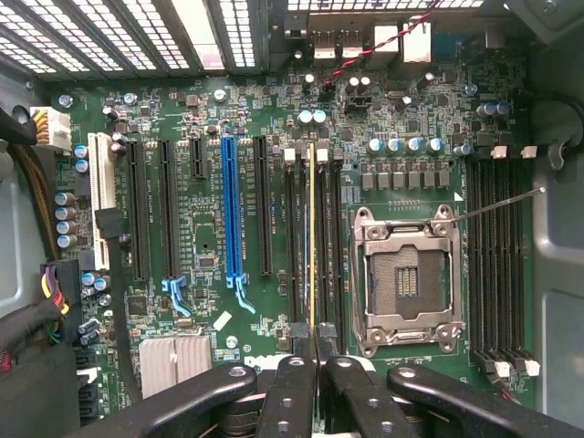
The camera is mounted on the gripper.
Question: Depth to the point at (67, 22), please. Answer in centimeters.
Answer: 16.6

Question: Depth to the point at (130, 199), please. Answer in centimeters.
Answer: 23.0

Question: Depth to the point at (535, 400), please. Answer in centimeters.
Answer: 25.5

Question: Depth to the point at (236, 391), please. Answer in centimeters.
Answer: 9.1

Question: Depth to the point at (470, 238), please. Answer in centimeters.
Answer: 24.7

